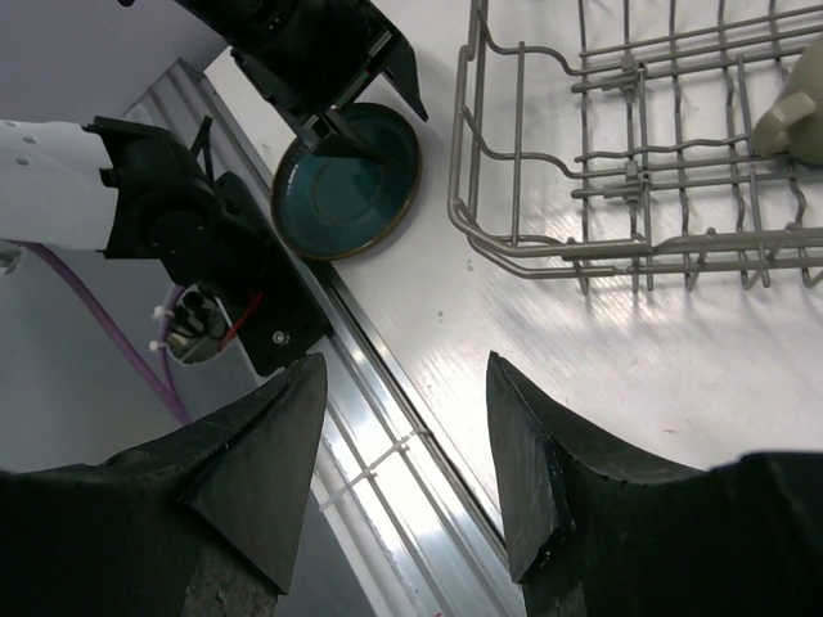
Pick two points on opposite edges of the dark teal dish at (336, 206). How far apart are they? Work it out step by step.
Actual size ≈ 13.8 cm
Edges: (278, 229), (416, 140)
Size in pixels = √((416 - 278)² + (229 - 140)²) = 164 px
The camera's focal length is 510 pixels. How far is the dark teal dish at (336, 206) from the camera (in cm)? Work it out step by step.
Distance from the camera = focal length · actual size / size in pixels = 510 · 13.8 / 164 = 42.9 cm
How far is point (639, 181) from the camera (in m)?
0.32
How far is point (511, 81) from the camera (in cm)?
39.0
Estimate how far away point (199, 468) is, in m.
0.07
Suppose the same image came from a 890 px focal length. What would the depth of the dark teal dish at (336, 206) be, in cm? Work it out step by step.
Distance from the camera = focal length · actual size / size in pixels = 890 · 13.8 / 164 = 74.9 cm
